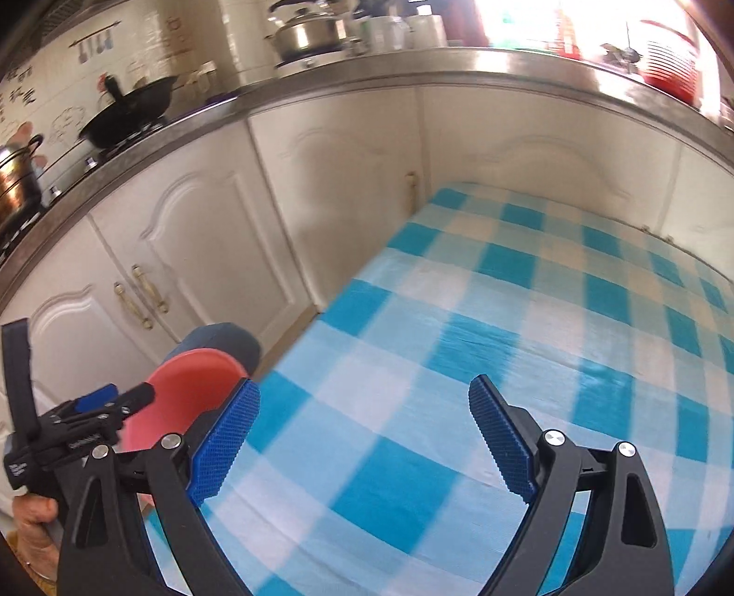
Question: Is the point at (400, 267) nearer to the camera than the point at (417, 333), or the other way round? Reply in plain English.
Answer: Measured from the camera, the closer of the point at (417, 333) and the point at (400, 267) is the point at (417, 333).

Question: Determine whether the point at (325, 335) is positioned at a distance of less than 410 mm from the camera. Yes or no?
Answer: yes

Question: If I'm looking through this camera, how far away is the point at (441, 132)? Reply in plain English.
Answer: Relative to the camera, the point at (441, 132) sits at a depth of 368 mm.

